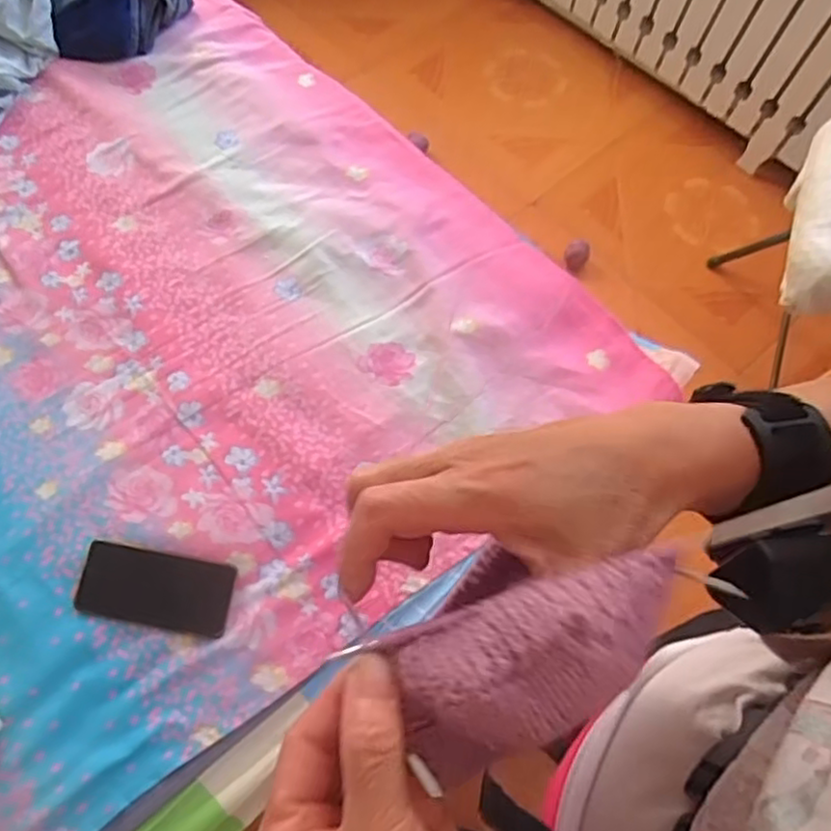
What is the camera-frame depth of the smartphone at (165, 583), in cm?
73.5
